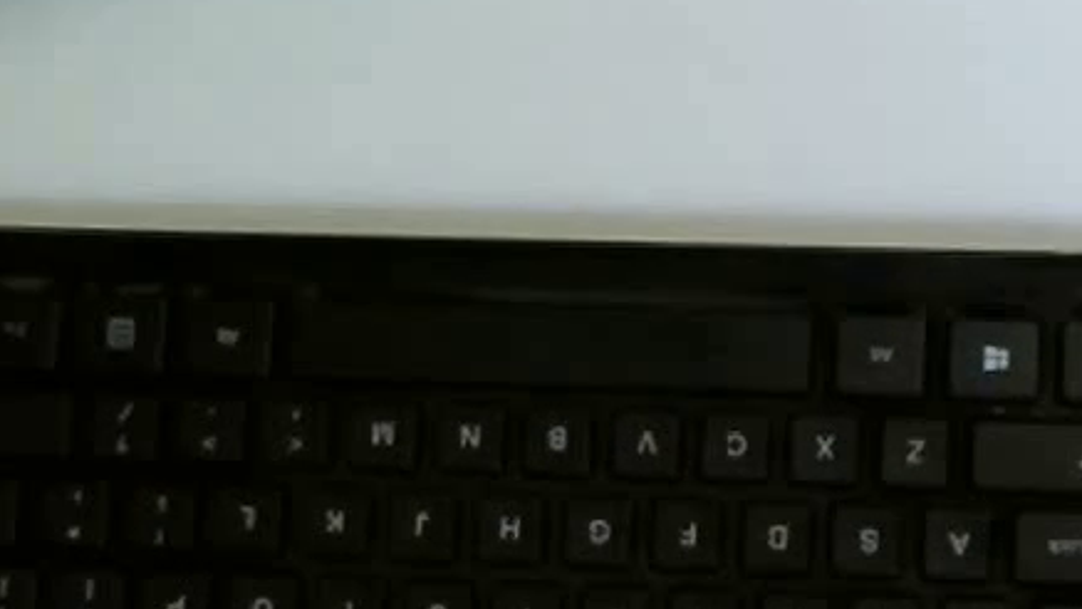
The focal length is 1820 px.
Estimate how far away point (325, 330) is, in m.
0.393
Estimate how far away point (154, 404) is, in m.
0.394
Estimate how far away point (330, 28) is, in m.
0.409
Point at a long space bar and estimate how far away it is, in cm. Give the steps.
Position in the image: (365, 342)
Edges: (288, 340), (811, 352)
Span in the image = √((811 − 288)² + (352 − 340)²) = 523 px
True span ≈ 11.3 cm
Depth = focal length × true span / span in the image = 1820 × 11.3 / 523 = 39.3 cm
